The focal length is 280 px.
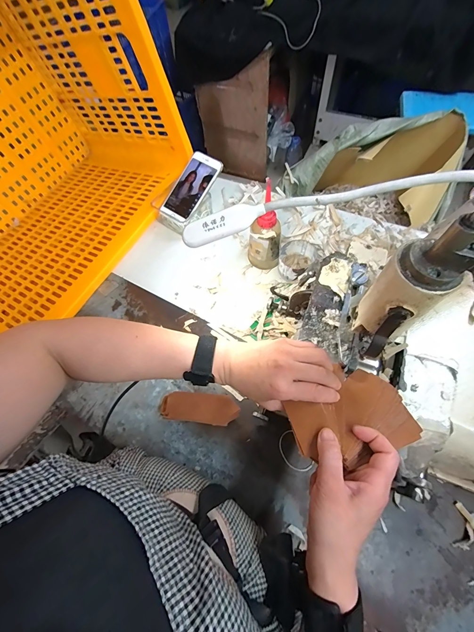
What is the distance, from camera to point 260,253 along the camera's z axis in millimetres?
524

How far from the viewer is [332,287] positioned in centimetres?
39.0

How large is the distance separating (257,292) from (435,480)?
0.398 m

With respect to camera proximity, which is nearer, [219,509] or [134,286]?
[219,509]

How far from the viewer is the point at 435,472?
0.387m

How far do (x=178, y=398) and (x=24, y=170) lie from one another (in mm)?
707

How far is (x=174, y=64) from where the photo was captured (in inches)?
56.43

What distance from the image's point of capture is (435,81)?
3.990ft

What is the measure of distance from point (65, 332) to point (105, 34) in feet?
1.859

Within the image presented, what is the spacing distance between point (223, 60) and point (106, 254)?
1.227 meters

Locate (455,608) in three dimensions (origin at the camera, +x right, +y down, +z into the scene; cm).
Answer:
(26.7, 35.7, 34.3)

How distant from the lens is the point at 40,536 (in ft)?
0.551

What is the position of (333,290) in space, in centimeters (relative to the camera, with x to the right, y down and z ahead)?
(13.4, -3.5, 38.8)

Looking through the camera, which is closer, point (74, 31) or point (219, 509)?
point (219, 509)

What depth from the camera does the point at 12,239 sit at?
683mm

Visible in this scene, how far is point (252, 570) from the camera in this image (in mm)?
274

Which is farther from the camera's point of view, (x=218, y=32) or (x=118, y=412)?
(x=218, y=32)

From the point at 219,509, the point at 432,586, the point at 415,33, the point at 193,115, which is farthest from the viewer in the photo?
the point at 193,115

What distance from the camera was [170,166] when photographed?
69.7 cm

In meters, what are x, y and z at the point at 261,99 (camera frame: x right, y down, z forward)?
(0.115, -1.023, 1.327)

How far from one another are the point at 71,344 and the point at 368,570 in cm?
46.2

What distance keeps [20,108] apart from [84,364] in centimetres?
72.2

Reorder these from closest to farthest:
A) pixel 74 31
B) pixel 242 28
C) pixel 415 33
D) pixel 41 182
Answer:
1. pixel 74 31
2. pixel 41 182
3. pixel 415 33
4. pixel 242 28
